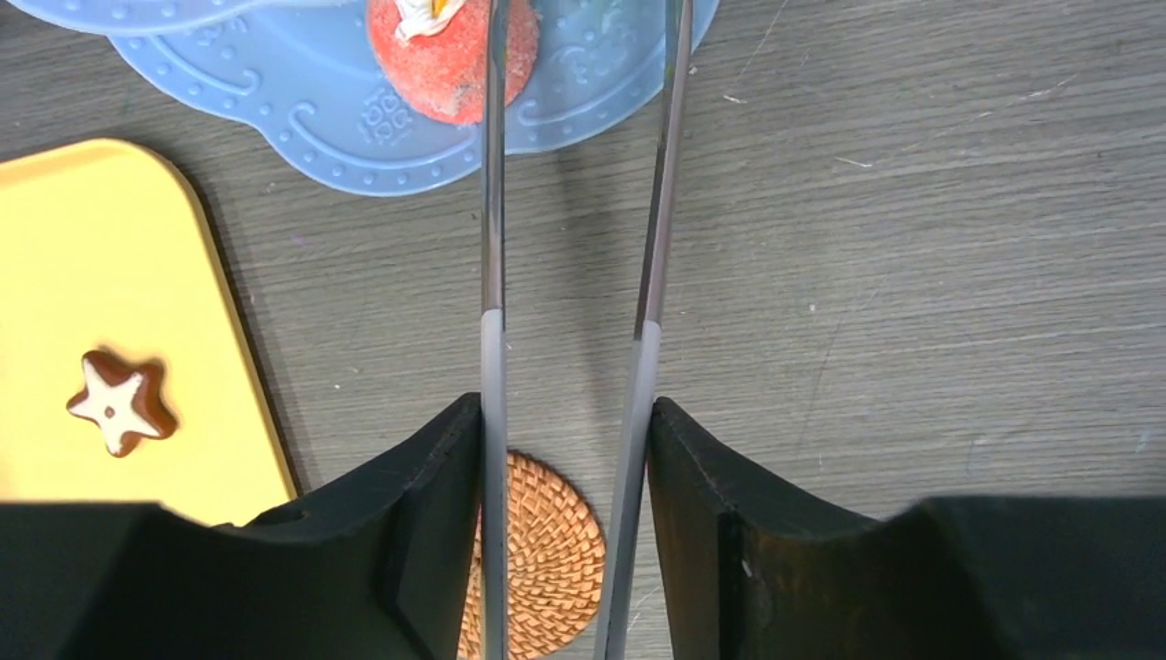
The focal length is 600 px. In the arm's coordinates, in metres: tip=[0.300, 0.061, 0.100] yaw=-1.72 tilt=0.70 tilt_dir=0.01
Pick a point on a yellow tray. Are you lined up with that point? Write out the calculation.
Yellow tray: pixel (110, 268)
Where the gripper would land if lowered vertically: (598, 342)
Error right in the image ≈ -0.208 m
Error up in the image ≈ 0.029 m
Image right, in the arm's axes = (cos(yaw), sin(yaw)) = (cos(-1.72), sin(-1.72)) = (-0.149, -0.989)
Image up, in the arm's axes = (-sin(yaw), cos(yaw)) = (0.989, -0.149)
Move = error right * image right + error up * image up = -0.208 * (-0.149, -0.989) + 0.029 * (0.989, -0.149) = (0.060, 0.201) m
New position = tip + move = (0.300, 0.061) + (0.060, 0.201) = (0.360, 0.262) m
Length of the move = sqrt(0.060^2 + 0.201^2) = 0.210 m
Lined up (within 0.02 m)? 0.210 >= 0.02, so no
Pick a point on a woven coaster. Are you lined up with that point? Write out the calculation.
Woven coaster: pixel (556, 553)
Where the gripper would land if lowered vertically: (598, 342)
Error right in the image ≈ -0.018 m
Error up in the image ≈ -0.092 m
Image right, in the arm's axes = (cos(yaw), sin(yaw)) = (cos(-1.72), sin(-1.72)) = (-0.149, -0.989)
Image up, in the arm's axes = (-sin(yaw), cos(yaw)) = (0.989, -0.149)
Move = error right * image right + error up * image up = -0.018 * (-0.149, -0.989) + (-0.092) * (0.989, -0.149) = (-0.088, 0.032) m
New position = tip + move = (0.300, 0.061) + (-0.088, 0.032) = (0.212, 0.093) m
Length of the move = sqrt((-0.088)^2 + 0.032^2) = 0.094 m
Lined up (within 0.02 m)? 0.094 >= 0.02, so no
